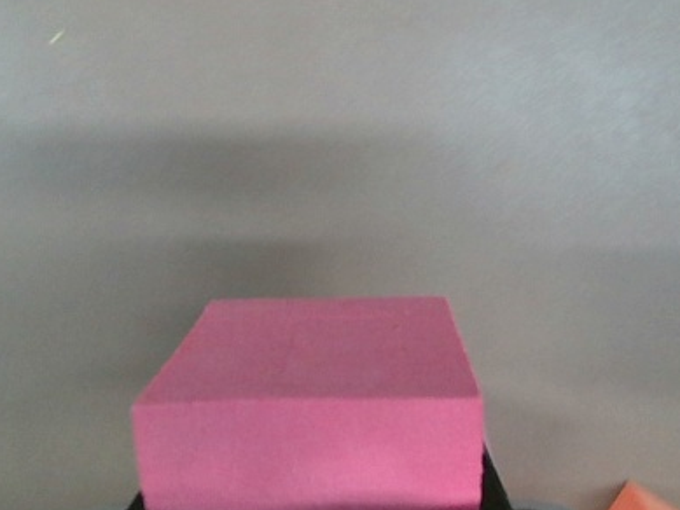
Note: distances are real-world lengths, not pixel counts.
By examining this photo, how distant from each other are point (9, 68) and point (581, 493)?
34.2 cm

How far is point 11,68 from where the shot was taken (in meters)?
0.320

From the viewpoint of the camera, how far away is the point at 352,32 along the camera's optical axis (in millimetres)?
301

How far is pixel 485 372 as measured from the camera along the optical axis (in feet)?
1.069

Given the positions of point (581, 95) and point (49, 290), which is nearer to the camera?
point (581, 95)

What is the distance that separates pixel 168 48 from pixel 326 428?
0.246 meters

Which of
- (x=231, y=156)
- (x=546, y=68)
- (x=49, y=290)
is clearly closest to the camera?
(x=546, y=68)

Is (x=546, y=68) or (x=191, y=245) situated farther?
(x=191, y=245)

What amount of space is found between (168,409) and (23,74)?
0.865 ft

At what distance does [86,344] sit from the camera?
342 mm

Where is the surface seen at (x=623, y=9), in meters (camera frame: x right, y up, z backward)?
(0.126, 0.109, -0.287)

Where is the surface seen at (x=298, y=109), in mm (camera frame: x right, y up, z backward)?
(-19, 67, -310)

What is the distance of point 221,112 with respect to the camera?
12.35 inches

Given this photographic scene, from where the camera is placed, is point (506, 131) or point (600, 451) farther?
point (600, 451)

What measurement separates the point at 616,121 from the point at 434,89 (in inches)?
3.30

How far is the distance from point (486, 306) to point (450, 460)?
212 mm

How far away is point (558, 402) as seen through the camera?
0.325m

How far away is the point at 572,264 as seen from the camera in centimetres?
31.1

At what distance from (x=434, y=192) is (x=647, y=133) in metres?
0.100

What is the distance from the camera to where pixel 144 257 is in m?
0.331

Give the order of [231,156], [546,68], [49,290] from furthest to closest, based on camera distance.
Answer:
1. [49,290]
2. [231,156]
3. [546,68]

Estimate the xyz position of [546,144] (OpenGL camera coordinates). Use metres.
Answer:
(0.094, 0.051, -0.302)

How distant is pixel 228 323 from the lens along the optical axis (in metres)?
0.156
